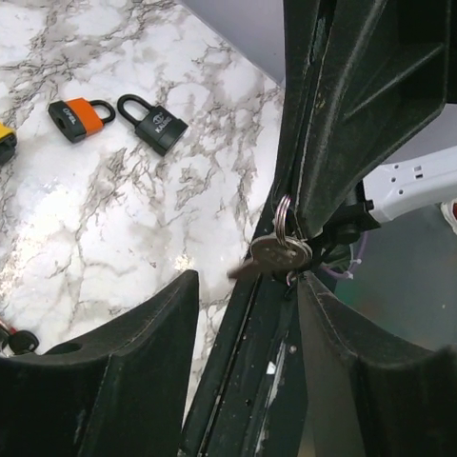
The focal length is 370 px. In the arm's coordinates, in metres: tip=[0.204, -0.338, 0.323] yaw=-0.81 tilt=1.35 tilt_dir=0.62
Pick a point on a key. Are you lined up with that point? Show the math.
Key: at (271, 257)
Going straight down, the gripper lands at: (248, 280)
Offset right in the image ≈ -0.009 m (measured in the arm's xy plane; from this camera angle, the point appears right of the landing spot)
Offset up in the image ≈ -0.002 m
Image right, in the arm's axes = (cos(yaw), sin(yaw)) = (cos(-0.81), sin(-0.81)) = (0.689, -0.724)
Image up, in the arm's axes = (-sin(yaw), cos(yaw)) = (0.724, 0.689)
Move = offset right · image right + offset up · image up = -0.009 · (0.689, -0.724) + (-0.002) · (0.724, 0.689) = (-0.008, 0.005) m
New position = tip + move = (0.204, -0.338) + (-0.008, 0.005) = (0.196, -0.333) m
Length of the move = √((-0.008)² + 0.005²) = 0.009 m
Lined up (within 0.02 m)? 0.009 < 0.02, so yes
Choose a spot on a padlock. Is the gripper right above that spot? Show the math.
Padlock: at (159, 129)
Going straight down, the gripper lands at: (248, 280)
Offset right in the image ≈ 0.019 m (measured in the arm's xy plane; from this camera angle, the point appears left of the landing spot)
Offset up in the image ≈ 0.278 m
Image right, in the arm's axes = (cos(yaw), sin(yaw)) = (cos(-0.81), sin(-0.81)) = (0.689, -0.724)
Image up, in the arm's axes = (-sin(yaw), cos(yaw)) = (0.724, 0.689)
Move = offset right · image right + offset up · image up = 0.019 · (0.689, -0.724) + 0.278 · (0.724, 0.689) = (0.214, 0.178) m
New position = tip + move = (0.204, -0.338) + (0.214, 0.178) = (0.418, -0.160) m
Length of the move = √(0.214² + 0.178²) = 0.278 m
Lined up (within 0.02 m)? 0.278 ≥ 0.02, so no
